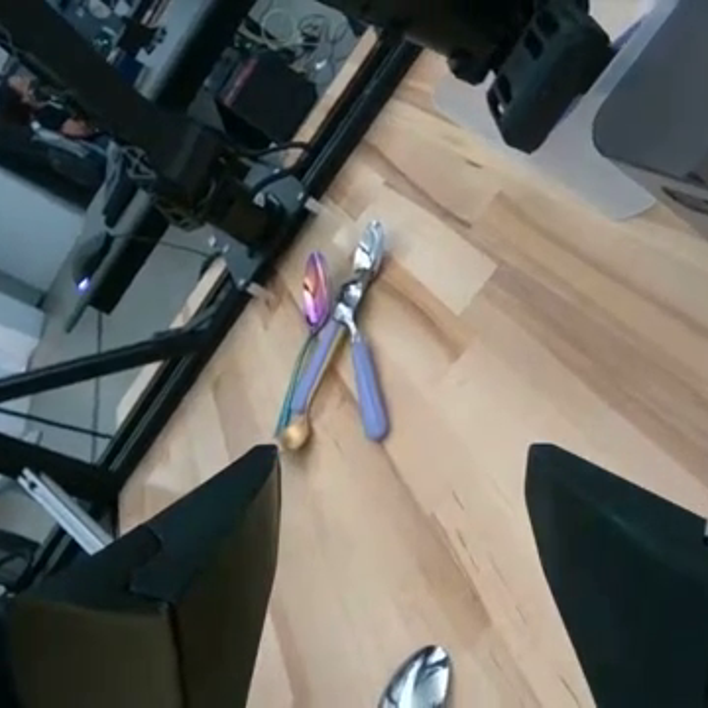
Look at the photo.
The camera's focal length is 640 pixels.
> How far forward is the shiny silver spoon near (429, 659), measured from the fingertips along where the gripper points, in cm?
14.7 centimetres
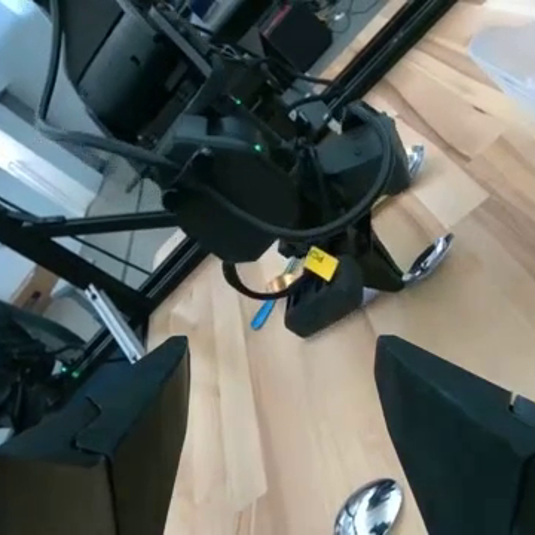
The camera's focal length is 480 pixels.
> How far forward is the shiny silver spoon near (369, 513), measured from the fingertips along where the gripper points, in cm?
13.7 centimetres
